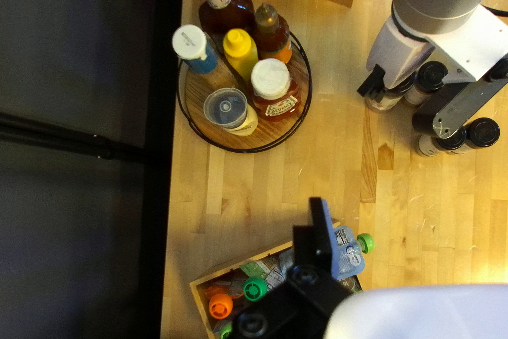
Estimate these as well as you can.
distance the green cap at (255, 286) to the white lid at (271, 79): 28.4 cm
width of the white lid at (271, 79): 5.2 cm
